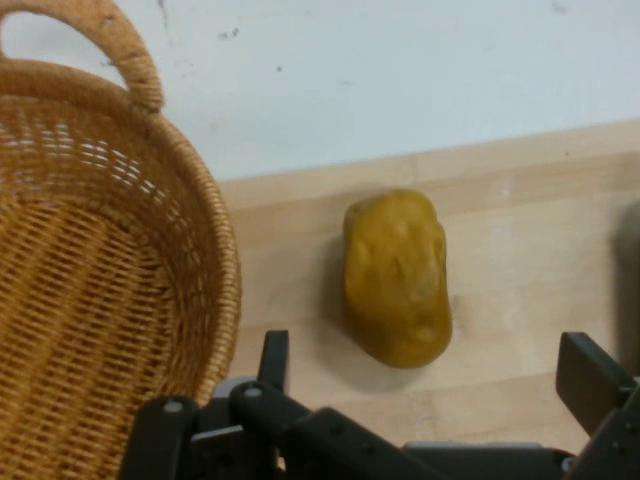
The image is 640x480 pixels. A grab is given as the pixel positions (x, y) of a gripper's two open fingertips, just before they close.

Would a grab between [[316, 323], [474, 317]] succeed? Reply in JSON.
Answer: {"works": true}

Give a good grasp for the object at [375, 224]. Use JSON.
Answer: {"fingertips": [[321, 287], [461, 280]]}

